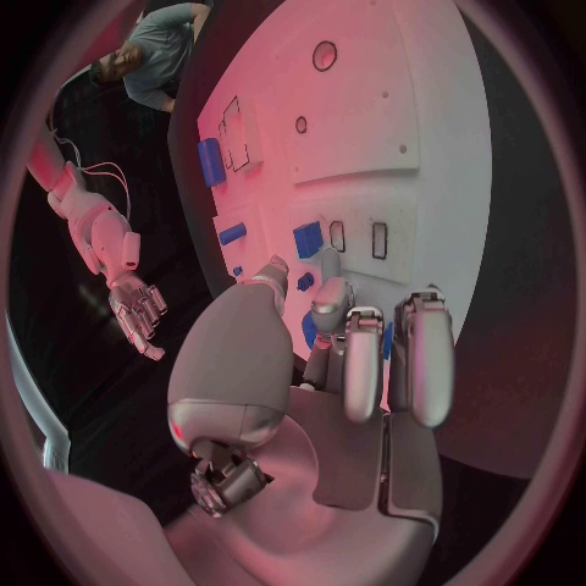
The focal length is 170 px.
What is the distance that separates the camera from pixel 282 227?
188 mm

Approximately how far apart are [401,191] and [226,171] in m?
0.234

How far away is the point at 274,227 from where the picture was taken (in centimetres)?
19.9

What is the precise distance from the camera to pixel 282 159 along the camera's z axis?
0.480 feet

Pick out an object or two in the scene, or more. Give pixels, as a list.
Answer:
- board (403,110)

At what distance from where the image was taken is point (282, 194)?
0.167 metres

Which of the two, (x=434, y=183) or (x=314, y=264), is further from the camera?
(x=314, y=264)

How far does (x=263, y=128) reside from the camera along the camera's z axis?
0.143 meters

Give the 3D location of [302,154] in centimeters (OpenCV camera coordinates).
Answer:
(0.6, -9.7, 12.4)

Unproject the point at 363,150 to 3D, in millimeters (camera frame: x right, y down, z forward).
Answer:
(47, -80, 93)

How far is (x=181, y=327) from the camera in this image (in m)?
1.054

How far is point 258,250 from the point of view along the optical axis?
223 millimetres

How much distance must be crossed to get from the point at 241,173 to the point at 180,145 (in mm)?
300

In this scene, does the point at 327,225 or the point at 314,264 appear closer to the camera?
the point at 327,225

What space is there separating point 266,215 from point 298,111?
107mm

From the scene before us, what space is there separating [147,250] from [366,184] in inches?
36.86

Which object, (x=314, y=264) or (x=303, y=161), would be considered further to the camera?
(x=314, y=264)

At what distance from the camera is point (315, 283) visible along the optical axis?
0.194 meters
